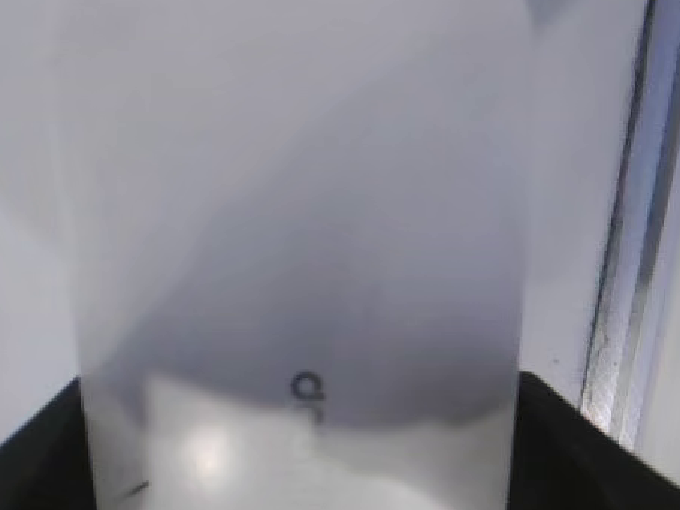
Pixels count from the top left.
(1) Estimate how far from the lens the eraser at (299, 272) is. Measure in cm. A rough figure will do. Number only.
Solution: 10
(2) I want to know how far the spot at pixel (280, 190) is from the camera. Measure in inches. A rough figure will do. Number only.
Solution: 4
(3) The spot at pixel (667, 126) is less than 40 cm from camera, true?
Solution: Yes
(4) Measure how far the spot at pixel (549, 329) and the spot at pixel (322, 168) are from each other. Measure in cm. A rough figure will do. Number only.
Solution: 14
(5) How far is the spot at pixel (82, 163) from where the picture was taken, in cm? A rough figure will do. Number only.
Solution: 9
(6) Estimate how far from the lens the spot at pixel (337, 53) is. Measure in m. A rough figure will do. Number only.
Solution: 0.09
